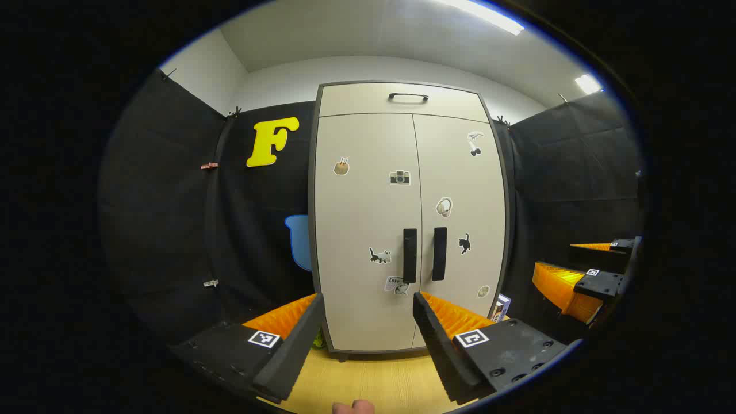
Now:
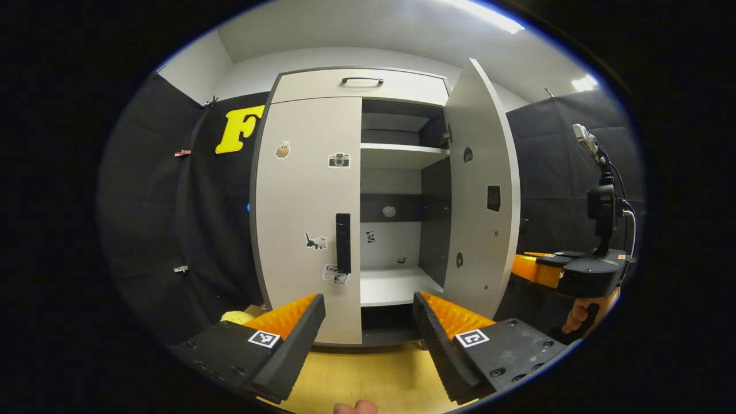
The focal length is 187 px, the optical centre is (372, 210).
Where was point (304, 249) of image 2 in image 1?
[368, 264]
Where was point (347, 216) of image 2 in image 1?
[414, 231]
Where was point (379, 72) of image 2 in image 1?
[419, 88]
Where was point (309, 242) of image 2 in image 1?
[373, 257]
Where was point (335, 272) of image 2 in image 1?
[397, 283]
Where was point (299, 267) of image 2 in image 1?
[361, 280]
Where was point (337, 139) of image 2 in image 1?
[395, 156]
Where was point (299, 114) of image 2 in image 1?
[353, 129]
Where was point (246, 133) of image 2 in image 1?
[279, 146]
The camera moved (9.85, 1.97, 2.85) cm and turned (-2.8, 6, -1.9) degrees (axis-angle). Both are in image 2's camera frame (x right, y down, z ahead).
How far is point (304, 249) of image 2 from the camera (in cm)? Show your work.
In image 1: (368, 264)
Lens distortion: too large to triangulate
Depth by eye ≈ 41.1 cm
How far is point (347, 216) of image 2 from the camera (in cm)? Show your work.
In image 1: (414, 231)
Lens distortion: small
Corrected for the turn = (414, 231) rotated by (2.8, -6, 1.9) degrees = (393, 223)
Parallax in x = 393 - 347 = 46 px
Pixels from centre = 393 - 372 = 21 px
Depth = (focal length · move right - pixels from centre · move ahead) / parallax = (187 · 9.85 - 21 · 2.85) / 46 = (1841.95 - 59.85) / 46 = 1782.1 / 46 = 38.7 cm
